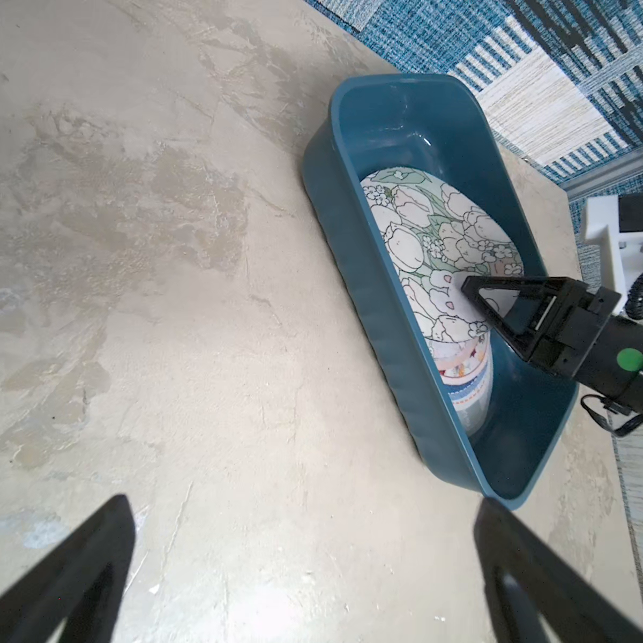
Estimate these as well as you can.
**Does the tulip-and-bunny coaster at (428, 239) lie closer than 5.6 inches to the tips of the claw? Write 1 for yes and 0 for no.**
0

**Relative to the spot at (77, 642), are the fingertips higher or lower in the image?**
higher

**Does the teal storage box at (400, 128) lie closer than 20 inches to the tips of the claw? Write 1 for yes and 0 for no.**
1

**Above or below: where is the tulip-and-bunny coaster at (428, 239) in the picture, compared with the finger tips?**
above

